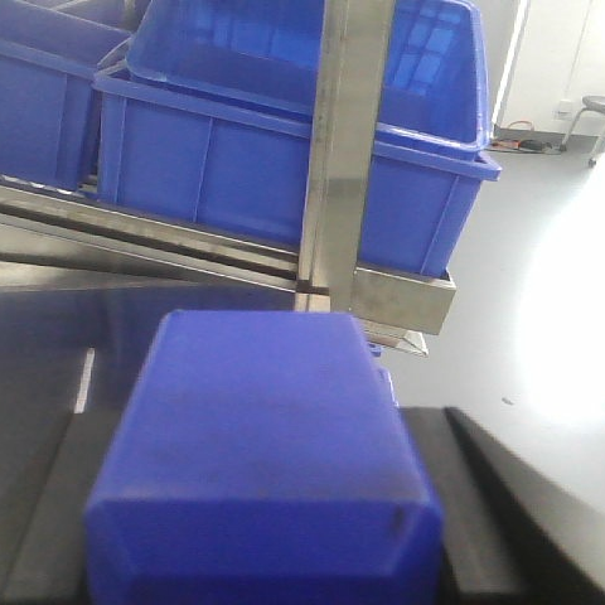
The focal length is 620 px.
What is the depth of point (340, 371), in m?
0.096
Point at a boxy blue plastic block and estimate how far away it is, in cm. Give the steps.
Location: (262, 479)
Opposite edges: (106, 458), (417, 458)
Size in the image = 417 − 106 = 311 px
Actual size ≈ 3.8 cm
Distance = focal length × actual size / size in the image = 620 × 3.8 / 311 = 7.6 cm
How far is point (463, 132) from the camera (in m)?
0.780
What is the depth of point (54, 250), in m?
0.737
